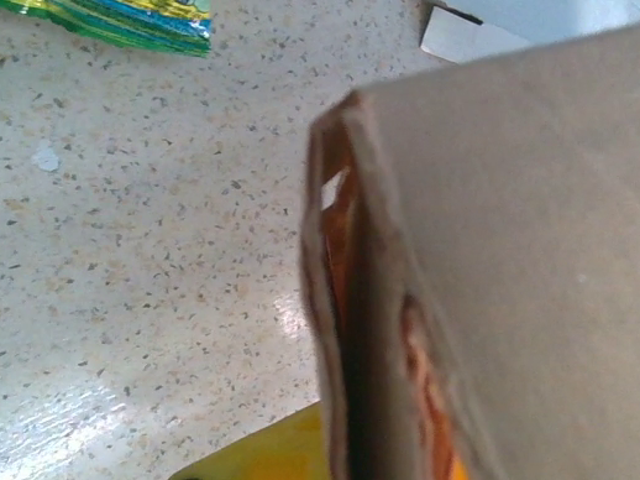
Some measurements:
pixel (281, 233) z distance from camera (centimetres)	23.5
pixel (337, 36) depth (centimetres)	24.0
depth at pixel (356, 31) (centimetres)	24.7
